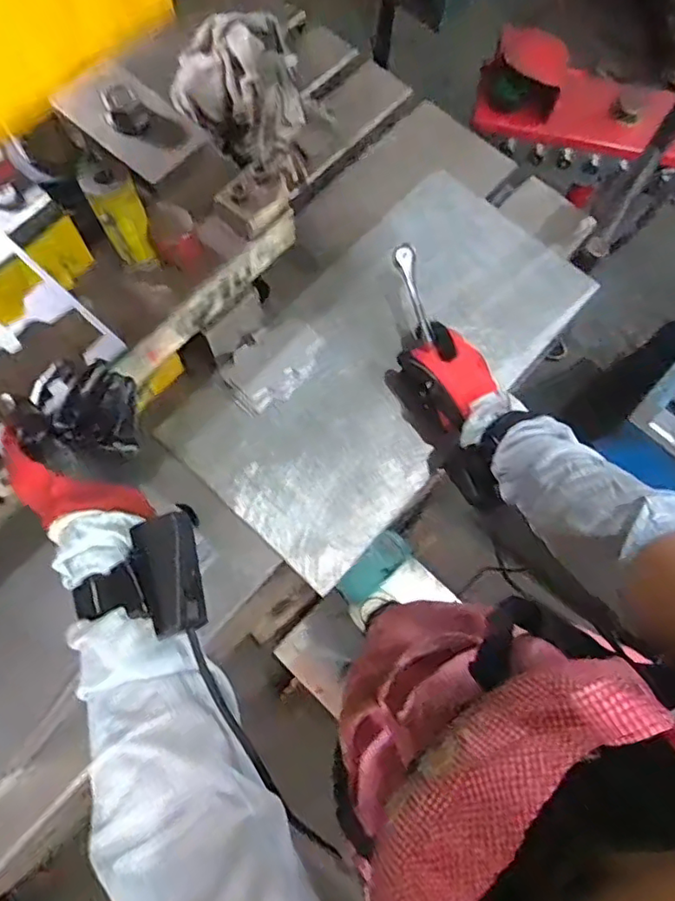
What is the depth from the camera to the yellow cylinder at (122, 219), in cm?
51.8
